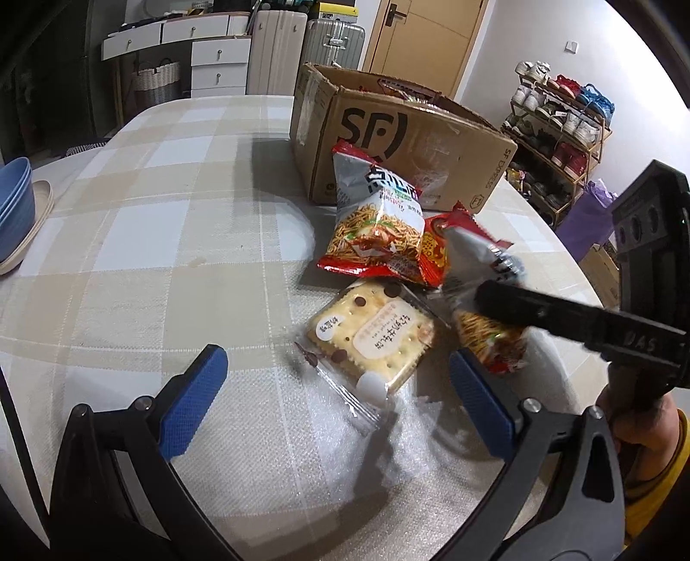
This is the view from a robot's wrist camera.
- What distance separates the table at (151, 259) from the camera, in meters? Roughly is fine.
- roughly 0.20 meters
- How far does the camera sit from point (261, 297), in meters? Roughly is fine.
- roughly 0.20 meters
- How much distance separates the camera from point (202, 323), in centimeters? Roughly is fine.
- roughly 18 centimeters
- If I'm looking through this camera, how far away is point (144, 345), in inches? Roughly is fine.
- roughly 6 inches
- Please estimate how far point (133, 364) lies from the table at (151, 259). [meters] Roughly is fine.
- roughly 0.10 meters
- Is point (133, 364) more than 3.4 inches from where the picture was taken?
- yes
